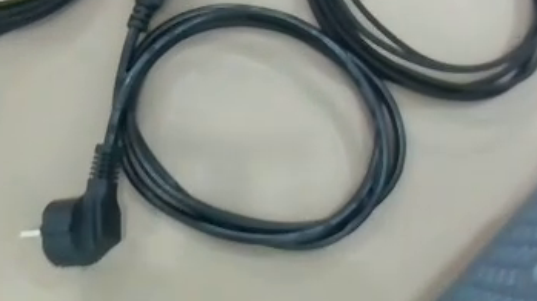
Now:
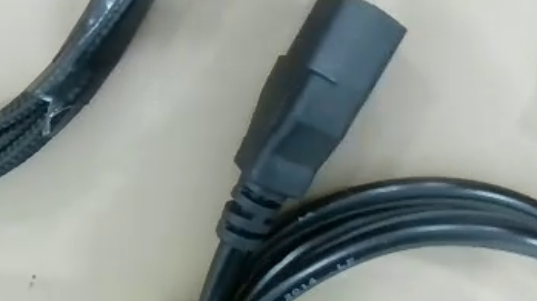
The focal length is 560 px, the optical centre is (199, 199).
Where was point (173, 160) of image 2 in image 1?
[126, 8]
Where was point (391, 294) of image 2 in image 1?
[228, 63]
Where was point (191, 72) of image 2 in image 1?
out of view
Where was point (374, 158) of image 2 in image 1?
[210, 2]
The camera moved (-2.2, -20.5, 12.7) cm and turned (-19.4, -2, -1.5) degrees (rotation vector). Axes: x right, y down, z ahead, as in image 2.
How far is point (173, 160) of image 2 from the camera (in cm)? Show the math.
In image 1: (126, 8)
Lens distortion: too large to triangulate
Estimated depth ≈ 13.7 cm
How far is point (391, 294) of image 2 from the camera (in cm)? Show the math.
In image 1: (228, 63)
Lens distortion: too large to triangulate
Estimated depth ≈ 14.6 cm
